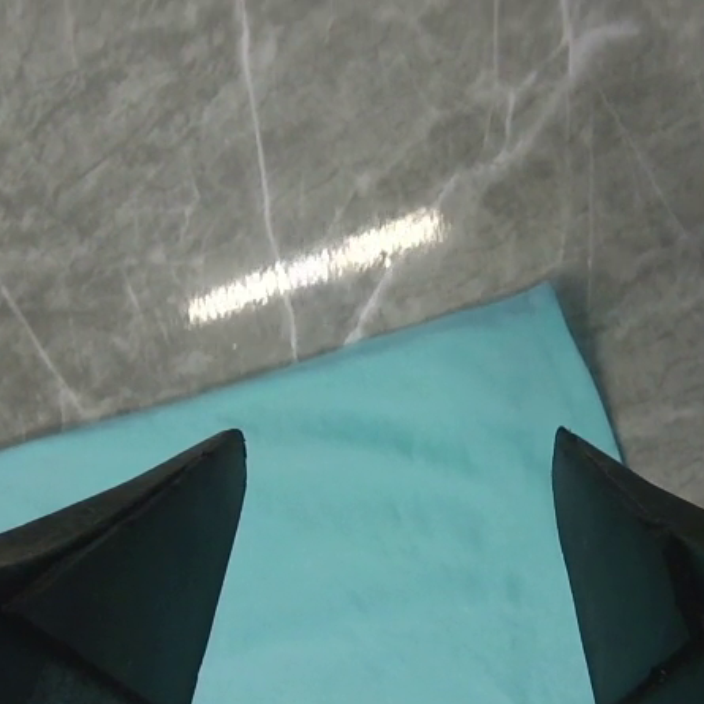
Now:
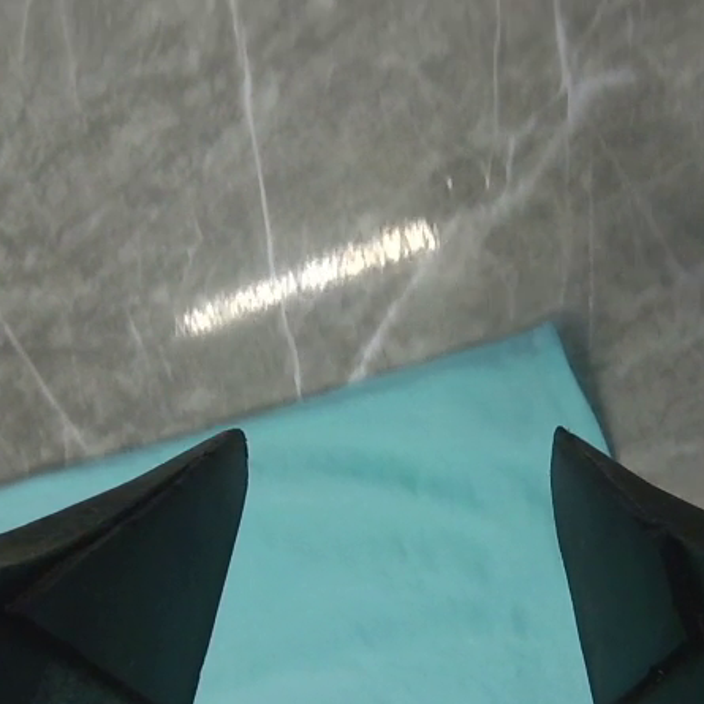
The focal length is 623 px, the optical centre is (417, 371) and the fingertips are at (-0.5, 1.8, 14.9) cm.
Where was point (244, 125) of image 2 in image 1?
[242, 81]
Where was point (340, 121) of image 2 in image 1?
[339, 76]
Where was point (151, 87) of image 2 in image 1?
[148, 42]
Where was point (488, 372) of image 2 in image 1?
[485, 332]
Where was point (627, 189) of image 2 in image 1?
[627, 145]
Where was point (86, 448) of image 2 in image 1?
[82, 412]
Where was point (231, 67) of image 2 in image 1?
[229, 21]
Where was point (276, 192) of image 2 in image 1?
[273, 150]
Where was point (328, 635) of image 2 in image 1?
[322, 602]
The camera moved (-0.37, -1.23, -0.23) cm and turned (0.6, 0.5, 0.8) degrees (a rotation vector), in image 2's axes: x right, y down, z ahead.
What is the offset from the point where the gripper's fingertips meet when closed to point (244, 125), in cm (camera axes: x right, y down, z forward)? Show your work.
Same point in image 1: (242, 81)
Lens distortion: small
Without the rotation = (242, 81) rotated by (-0.6, -0.5, -0.8) degrees = (233, 91)
Shift in y = 91 − 125 = -34 px
Pixels from centre = 91 − 371 = -280 px
Depth = (focal length × move down − pixels from centre × move ahead) / shift = (623 × (-1.23) − (-280) × (-0.23)) / (-34) = (-766.29 − 64.4) / (-34) = -830.69 / (-34) = 24.4 cm
Right of the camera = (x − centre x) × depth / focal length = (244 − 417) × 24.4 / 623 = -6.8 cm
Down from the camera = (y − centre y) × depth / focal length = (125 − 371) × 24.4 / 623 = -9.6 cm
Offset = (right, down, depth) − fingertips = (-6.8, -9.6, 24.4) − (-0.5, 1.8, 14.9) = (-6.3, -11.4, 9.5) cm
Between the fingers? no
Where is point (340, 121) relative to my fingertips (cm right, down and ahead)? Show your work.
Same point in image 1: (339, 76)
Lens distortion: small
Without the rotation = (339, 76) rotated by (-0.6, -0.5, -0.8) degrees = (330, 85)
Shift in y = 85 − 121 = -36 px
Pixels from centre = 85 − 371 = -286 px
Depth = (focal length × move down − pixels from centre × move ahead) / shift = (623 × (-1.23) − (-286) × (-0.23)) / (-36) = (-766.29 − 65.78) / (-36) = -832.07 / (-36) = 23.1 cm
Right of the camera = (x − centre x) × depth / focal length = (340 − 417) × 23.1 / 623 = -2.9 cm
Down from the camera = (y − centre y) × depth / focal length = (121 − 371) × 23.1 / 623 = -9.3 cm
Offset = (right, down, depth) − fingertips = (-2.9, -9.3, 23.1) − (-0.5, 1.8, 14.9) = (-2.4, -11.1, 8.2) cm
Between the fingers? no
